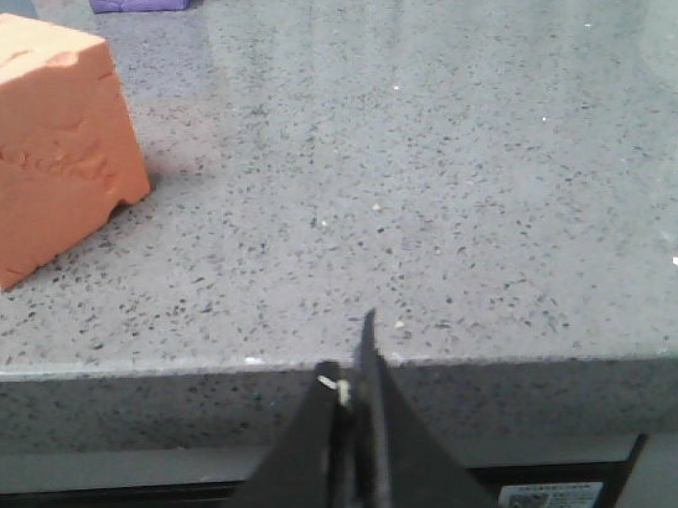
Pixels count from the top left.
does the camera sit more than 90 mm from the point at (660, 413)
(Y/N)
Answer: Y
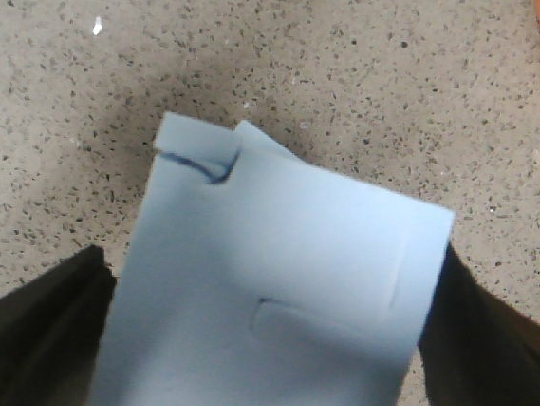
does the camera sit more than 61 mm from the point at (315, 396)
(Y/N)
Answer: Y
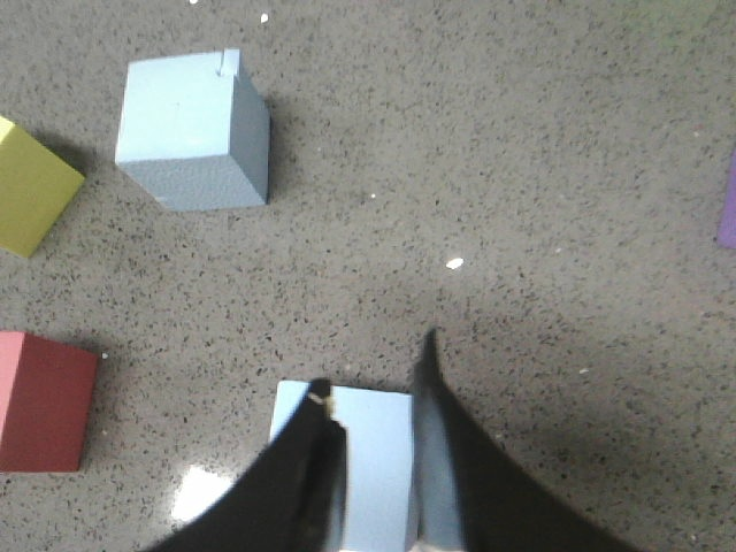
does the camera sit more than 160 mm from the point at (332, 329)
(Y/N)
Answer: Y
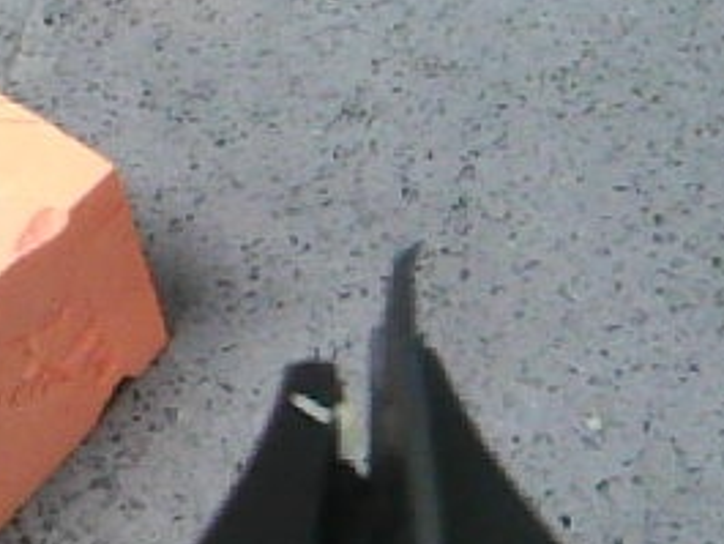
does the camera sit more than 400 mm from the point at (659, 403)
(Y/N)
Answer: N
